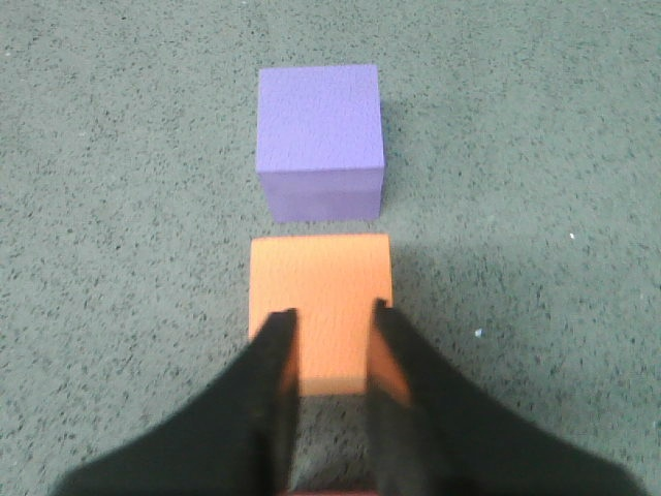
Q1. Work out how far the surface at (480, 42) is from the camera's viewpoint.
A1. 33.9 cm.

Q2. Along the viewing direction, how far away is the surface at (599, 151)?
A2. 30.2 cm.

Q3. I need the actual distance from the surface at (514, 59) to the surface at (225, 398), not the on-screen one.
A3. 31.7 cm.

Q4. Estimate the camera's range to the surface at (500, 82).
A4. 32.5 cm.

Q5. I'd like the distance from the camera to the surface at (225, 398).
A5. 7.9 cm.

Q6. Measure the straight-line distance from the surface at (500, 82) to the surface at (511, 423).
A6. 29.0 cm.

Q7. What distance is the surface at (511, 423) from the camera at?
A7. 7.4 cm.

Q8. I'd like the distance from the camera to the surface at (405, 254).
A8. 28.0 cm.

